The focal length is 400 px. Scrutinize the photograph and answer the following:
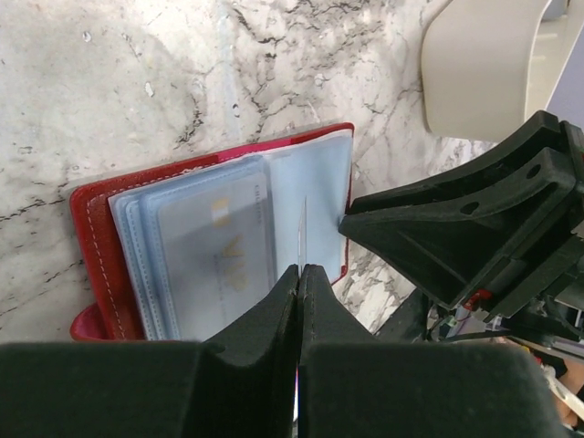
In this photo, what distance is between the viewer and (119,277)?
0.140 m

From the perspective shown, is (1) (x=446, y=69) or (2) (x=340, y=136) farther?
(1) (x=446, y=69)

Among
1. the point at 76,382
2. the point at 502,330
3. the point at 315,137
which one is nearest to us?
the point at 76,382

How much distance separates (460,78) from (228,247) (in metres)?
0.218

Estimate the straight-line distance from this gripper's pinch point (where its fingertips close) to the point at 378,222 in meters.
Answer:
0.087

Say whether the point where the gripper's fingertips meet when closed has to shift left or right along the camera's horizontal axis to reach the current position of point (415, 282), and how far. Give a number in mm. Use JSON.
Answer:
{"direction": "right", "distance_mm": 68}

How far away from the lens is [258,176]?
0.172 m

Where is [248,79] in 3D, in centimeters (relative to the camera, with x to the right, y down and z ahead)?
(-1.9, -6.0, 17.4)

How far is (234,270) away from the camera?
0.173 m

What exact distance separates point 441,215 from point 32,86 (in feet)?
0.560

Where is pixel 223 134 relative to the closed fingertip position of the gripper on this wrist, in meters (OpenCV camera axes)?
(-0.033, -0.056, 0.021)

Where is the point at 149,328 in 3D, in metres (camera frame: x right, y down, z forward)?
(-0.052, 0.040, 0.148)

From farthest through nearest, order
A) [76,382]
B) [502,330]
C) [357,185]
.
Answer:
[502,330] → [357,185] → [76,382]

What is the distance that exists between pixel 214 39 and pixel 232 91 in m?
0.021

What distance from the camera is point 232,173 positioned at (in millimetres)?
161

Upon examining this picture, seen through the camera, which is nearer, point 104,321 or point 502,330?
point 104,321

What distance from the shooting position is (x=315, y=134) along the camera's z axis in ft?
0.705

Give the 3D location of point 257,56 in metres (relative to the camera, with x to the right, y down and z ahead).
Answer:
(-0.015, -0.071, 0.175)

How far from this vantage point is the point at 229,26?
16.1 centimetres

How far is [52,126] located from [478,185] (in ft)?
0.623

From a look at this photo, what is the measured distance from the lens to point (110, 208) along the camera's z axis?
0.435 feet

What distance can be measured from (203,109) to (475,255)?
15.1 centimetres

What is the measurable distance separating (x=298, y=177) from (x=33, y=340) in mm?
128

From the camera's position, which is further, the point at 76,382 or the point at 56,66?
the point at 56,66

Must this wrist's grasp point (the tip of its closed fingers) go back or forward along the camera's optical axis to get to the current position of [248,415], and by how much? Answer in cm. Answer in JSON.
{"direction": "back", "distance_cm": 9.6}

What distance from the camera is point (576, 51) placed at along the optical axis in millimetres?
562

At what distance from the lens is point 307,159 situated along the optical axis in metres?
0.207
